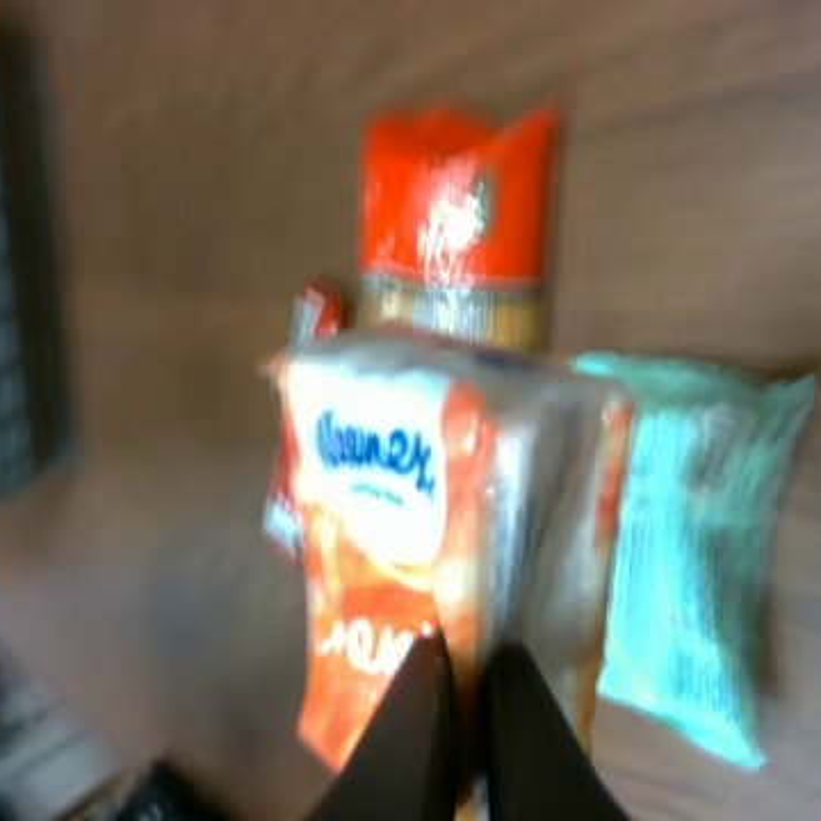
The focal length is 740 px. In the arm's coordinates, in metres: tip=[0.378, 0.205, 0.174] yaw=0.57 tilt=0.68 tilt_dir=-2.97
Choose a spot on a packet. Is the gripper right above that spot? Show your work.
Packet: at (721, 418)
Going straight down, the gripper lands at: (816, 434)
Error right in the image ≈ -0.024 m
Error up in the image ≈ 0.006 m
Image right, in the arm's axes = (cos(yaw), sin(yaw)) = (cos(0.57), sin(0.57)) = (0.842, 0.540)
Image up, in the arm's axes = (-sin(yaw), cos(yaw)) = (-0.540, 0.842)
Move = error right * image right + error up * image up = -0.024 * (0.842, 0.540) + 0.006 * (-0.540, 0.842) = (-0.023, -0.008) m
New position = tip + move = (0.378, 0.205) + (-0.023, -0.008) = (0.355, 0.197) m
Distance to move = sqrt((-0.023)^2 + (-0.008)^2) = 0.024 m
Lined up (within 0.02 m)? 0.024 >= 0.02, so no
